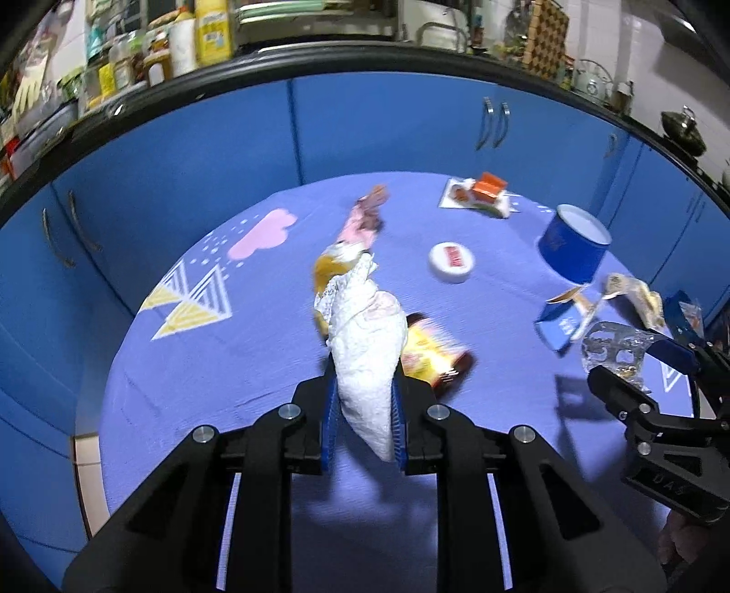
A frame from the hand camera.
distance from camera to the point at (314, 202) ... 306 mm
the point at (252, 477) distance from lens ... 50 mm
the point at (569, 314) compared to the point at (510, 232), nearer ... the point at (569, 314)
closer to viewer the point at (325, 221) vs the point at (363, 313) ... the point at (363, 313)
